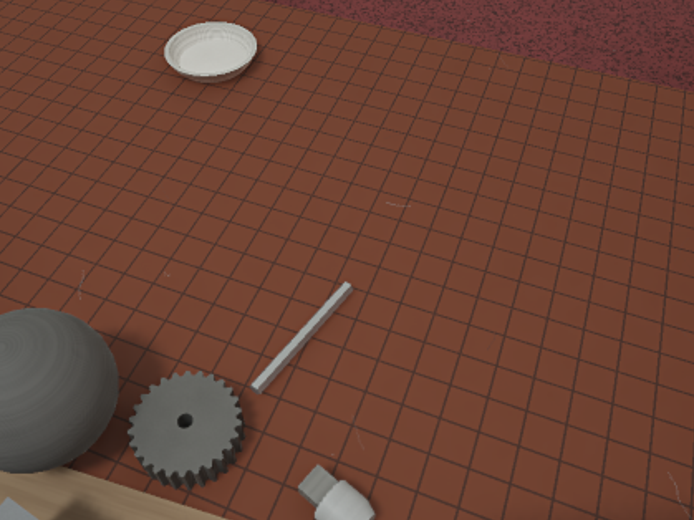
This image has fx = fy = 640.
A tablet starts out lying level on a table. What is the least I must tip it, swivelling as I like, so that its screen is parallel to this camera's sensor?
Approx. 38°.
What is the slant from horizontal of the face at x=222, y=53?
Approx. 0°.
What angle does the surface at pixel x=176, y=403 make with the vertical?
Approx. 90°.
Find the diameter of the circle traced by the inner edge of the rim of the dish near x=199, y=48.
Approx. 5.8 centimeters.
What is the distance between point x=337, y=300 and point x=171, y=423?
Approx. 10.1 centimeters.
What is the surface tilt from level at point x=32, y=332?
Approx. 22°.
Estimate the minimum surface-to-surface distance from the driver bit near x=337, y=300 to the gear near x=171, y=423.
Approx. 0.9 centimeters.
